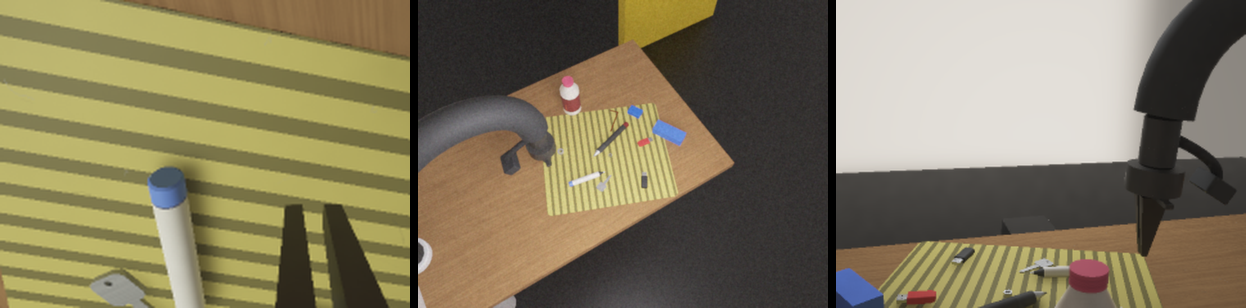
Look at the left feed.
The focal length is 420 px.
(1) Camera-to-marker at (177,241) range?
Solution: 18.1cm.
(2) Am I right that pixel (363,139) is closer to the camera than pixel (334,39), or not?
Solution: No.
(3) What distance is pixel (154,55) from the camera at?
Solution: 14.3cm.
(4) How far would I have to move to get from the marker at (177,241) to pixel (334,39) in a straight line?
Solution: 10.3cm.
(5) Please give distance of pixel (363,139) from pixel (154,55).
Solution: 8.2cm.
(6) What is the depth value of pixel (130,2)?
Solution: 13.3cm.
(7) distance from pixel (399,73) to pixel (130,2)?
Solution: 9.2cm.
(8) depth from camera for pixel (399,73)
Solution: 13.2cm.
